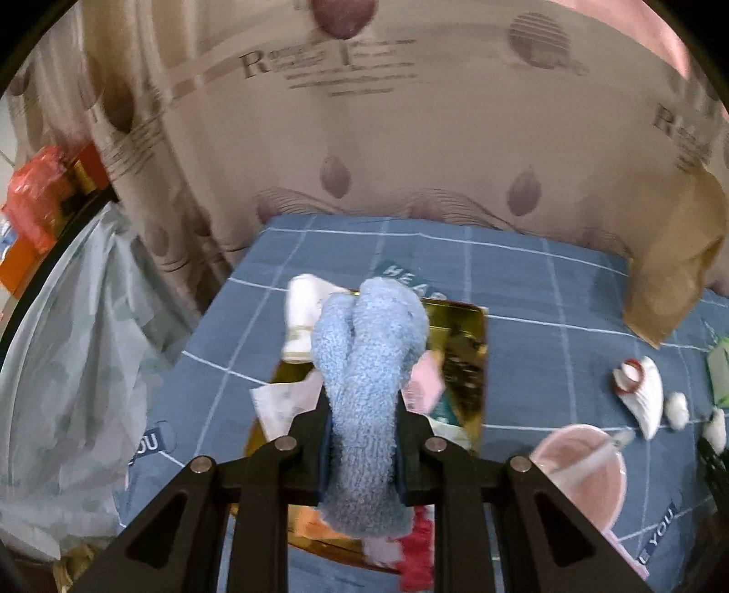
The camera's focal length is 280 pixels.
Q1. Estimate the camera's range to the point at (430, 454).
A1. 2.7 in

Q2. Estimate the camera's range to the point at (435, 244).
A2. 14.8 in

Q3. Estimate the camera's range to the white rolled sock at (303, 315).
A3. 9.4 in

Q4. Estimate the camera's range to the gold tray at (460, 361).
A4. 8.7 in

